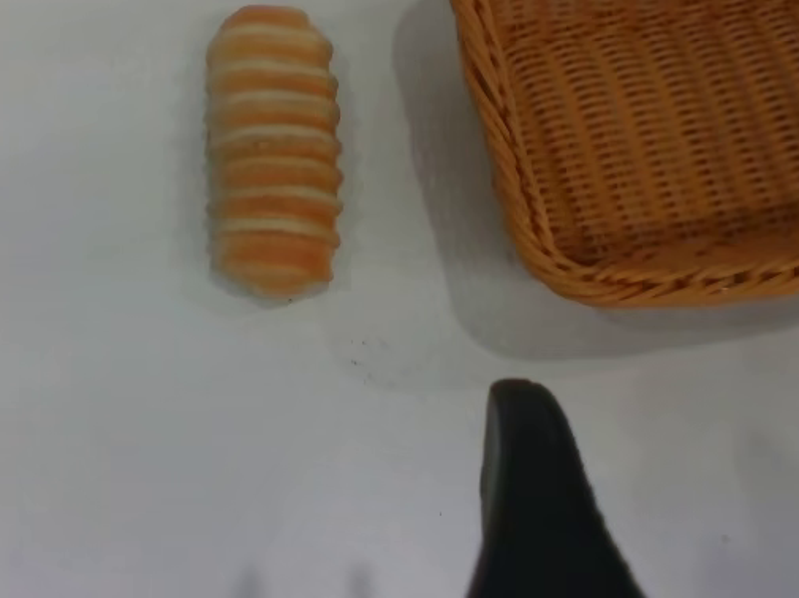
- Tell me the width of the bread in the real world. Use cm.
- I'd put it at 5.7 cm.
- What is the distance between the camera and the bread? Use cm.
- It's 42.2 cm away.
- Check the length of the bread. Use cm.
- About 13.3 cm, I think.
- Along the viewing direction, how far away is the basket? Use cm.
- It's roughly 47.6 cm from the lens.
